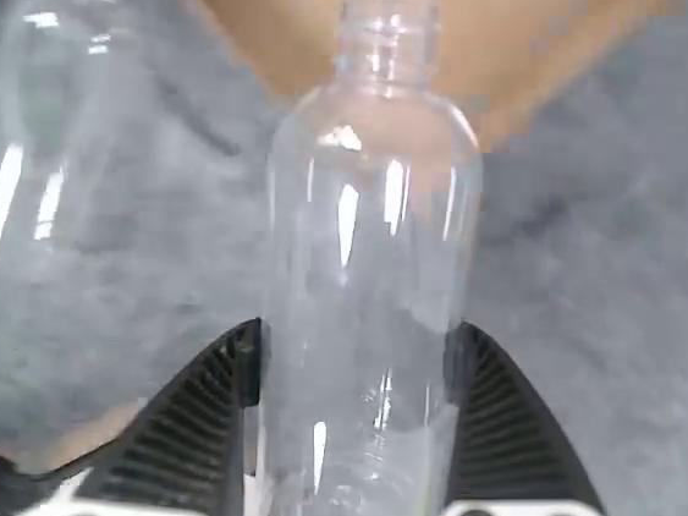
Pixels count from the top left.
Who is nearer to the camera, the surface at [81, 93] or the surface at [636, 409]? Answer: the surface at [81, 93]
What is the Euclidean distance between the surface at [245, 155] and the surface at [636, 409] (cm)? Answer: 21.7 cm
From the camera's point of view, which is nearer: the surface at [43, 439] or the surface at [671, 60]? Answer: the surface at [671, 60]
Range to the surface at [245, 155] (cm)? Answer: 22.7 cm
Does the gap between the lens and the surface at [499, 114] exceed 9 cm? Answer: yes
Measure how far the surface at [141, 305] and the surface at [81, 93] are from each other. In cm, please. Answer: 8.8 cm
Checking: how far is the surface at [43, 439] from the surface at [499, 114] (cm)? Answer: 24.9 cm
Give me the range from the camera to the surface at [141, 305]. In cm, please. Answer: 24.1 cm
